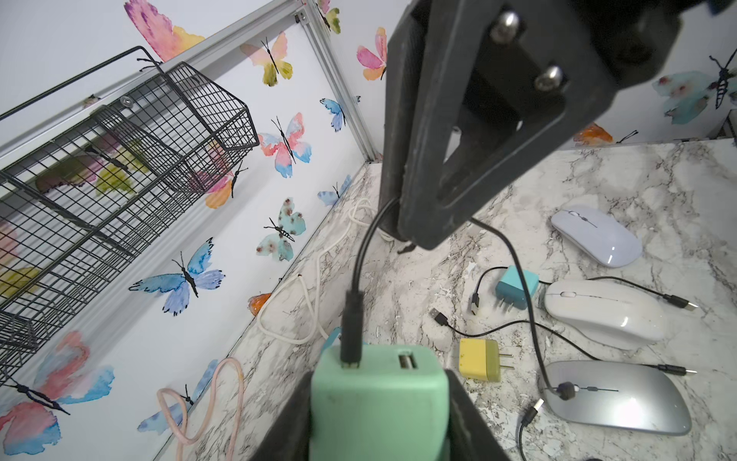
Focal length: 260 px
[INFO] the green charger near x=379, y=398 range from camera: 7.1 cm
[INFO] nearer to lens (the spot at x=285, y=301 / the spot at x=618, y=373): The spot at x=618, y=373
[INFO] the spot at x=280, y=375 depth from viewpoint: 43.5 cm
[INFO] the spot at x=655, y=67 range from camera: 6.6 cm
